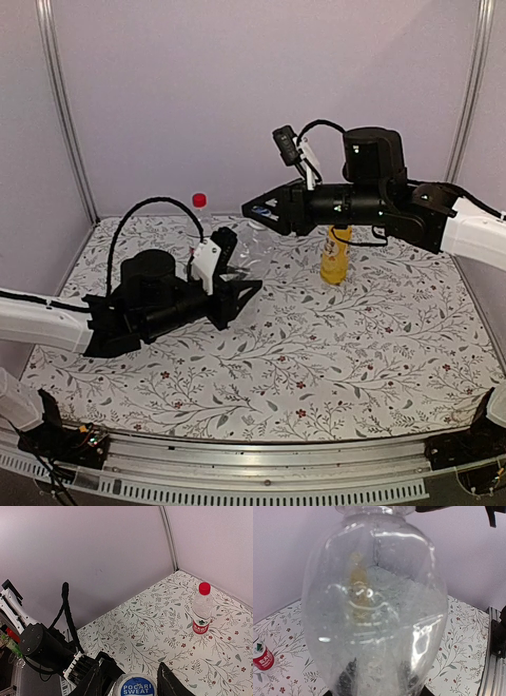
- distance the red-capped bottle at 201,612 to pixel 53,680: 66.1 cm
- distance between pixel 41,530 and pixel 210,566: 79.6 cm
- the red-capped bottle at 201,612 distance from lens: 34.1 cm
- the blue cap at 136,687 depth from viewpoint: 8.1 cm
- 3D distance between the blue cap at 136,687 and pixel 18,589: 70.1 cm
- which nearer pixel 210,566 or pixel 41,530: pixel 41,530
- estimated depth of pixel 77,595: 66.6 cm
